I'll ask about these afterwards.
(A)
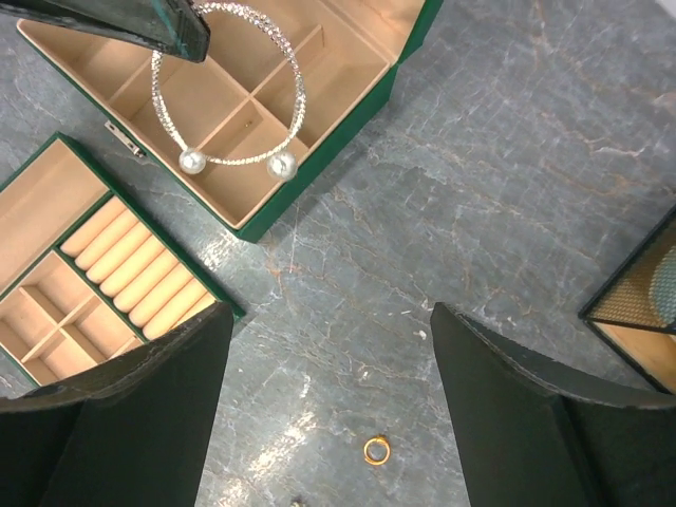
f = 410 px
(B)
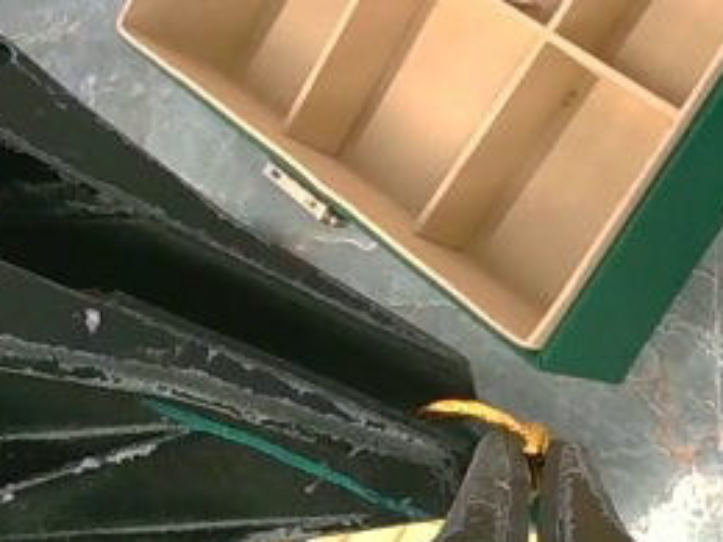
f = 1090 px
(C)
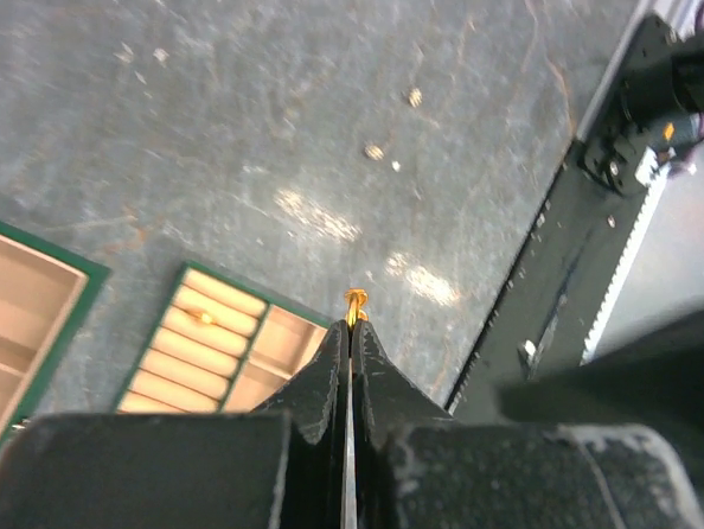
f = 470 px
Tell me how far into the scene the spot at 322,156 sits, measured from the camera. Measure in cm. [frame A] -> about 32.4 cm
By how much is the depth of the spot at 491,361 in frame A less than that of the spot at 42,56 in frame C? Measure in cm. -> 22.8 cm
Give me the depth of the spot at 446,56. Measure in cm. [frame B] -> about 41.5 cm
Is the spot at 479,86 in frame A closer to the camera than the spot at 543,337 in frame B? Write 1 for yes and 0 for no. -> 0
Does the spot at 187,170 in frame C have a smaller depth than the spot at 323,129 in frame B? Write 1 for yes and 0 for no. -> 1
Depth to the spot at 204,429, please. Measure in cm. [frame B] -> about 13.8 cm
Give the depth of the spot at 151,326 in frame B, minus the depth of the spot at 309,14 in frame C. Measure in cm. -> -25.1 cm
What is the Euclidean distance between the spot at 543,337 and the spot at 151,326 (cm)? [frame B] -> about 19.1 cm
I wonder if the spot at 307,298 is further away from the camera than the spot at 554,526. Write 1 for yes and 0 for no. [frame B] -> 1
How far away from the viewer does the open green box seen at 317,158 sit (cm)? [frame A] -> about 31.6 cm
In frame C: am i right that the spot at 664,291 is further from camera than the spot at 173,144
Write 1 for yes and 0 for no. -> 1
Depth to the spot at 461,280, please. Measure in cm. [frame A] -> about 35.0 cm
